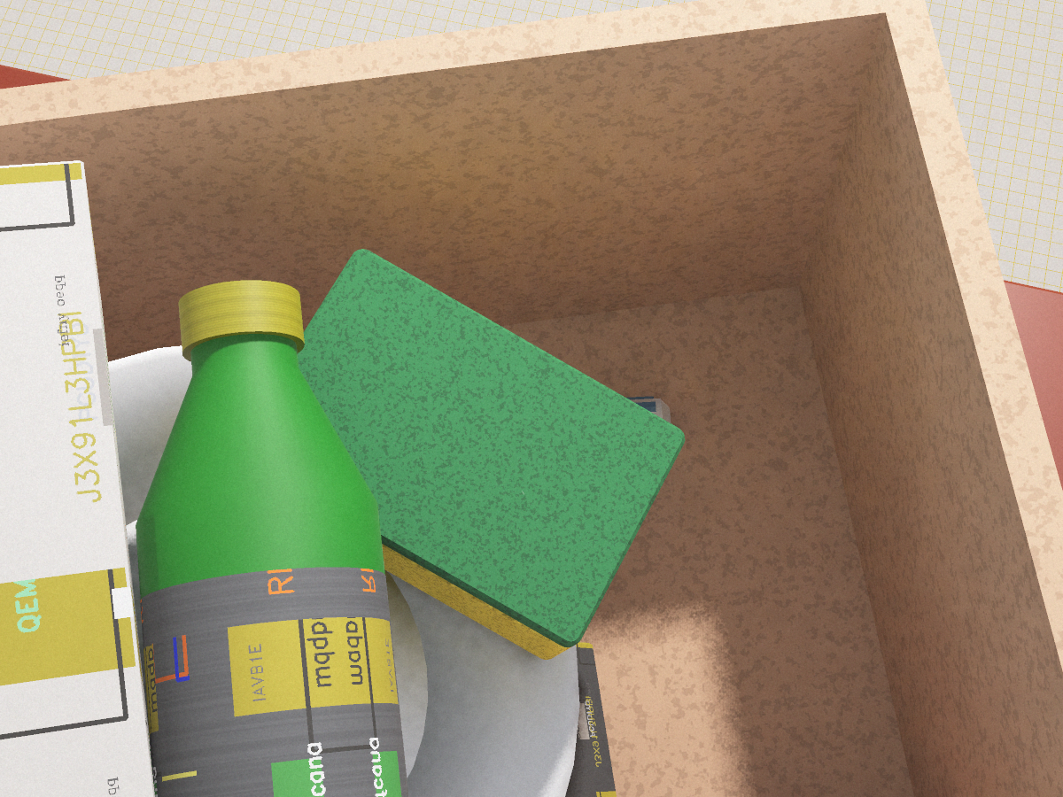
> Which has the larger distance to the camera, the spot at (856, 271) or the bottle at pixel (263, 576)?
spot at (856, 271)
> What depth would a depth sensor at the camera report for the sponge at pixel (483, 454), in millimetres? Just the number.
424
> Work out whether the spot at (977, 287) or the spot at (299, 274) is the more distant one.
spot at (299, 274)
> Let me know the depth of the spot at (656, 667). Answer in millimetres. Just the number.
536
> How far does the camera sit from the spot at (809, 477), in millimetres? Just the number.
560
